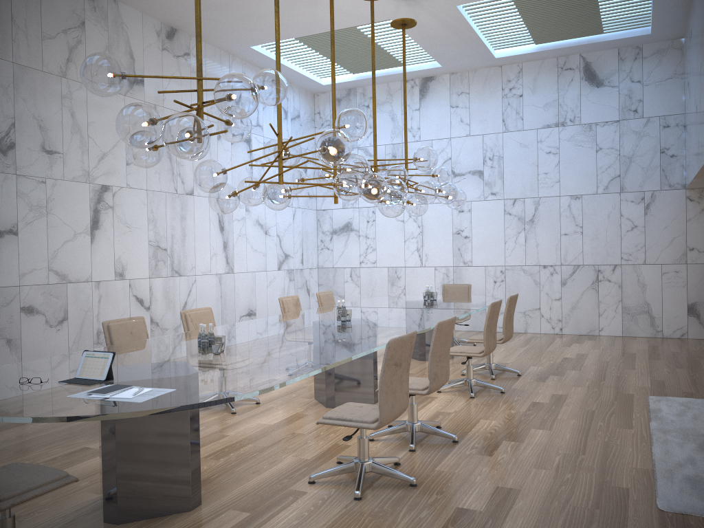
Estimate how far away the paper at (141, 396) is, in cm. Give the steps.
Edges: (105, 401), (175, 388)
Real size ≈ 35.8 cm
Apparent size = sqrt((175 - 105)^2 + (401 - 388)^2) = 71 px
Focal length ≈ 610 px
Distance from the camera = focal length * real size / apparent size = 610 * 35.8 / 71 = 307.6 cm
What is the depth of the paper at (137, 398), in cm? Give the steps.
Edges: (106, 401), (166, 392)
Real size ≈ 30.3 cm
Apparent size = sqrt((166 - 106)^2 + (401 - 392)^2) = 61 px
Distance from the camera = focal length * real size / apparent size = 610 * 30.3 / 61 = 303.0 cm
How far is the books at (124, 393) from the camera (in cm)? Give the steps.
Edges: (94, 398), (150, 388)
Real size ≈ 29.6 cm
Apparent size = sqrt((150 - 94)^2 + (398 - 388)^2) = 57 px
Distance from the camera = focal length * real size / apparent size = 610 * 29.6 / 57 = 316.8 cm
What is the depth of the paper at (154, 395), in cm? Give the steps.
Edges: (128, 401), (175, 388)
Real size ≈ 24.3 cm
Apparent size = sqrt((175 - 128)^2 + (401 - 388)^2) = 49 px
Distance from the camera = focal length * real size / apparent size = 610 * 24.3 / 49 = 302.5 cm
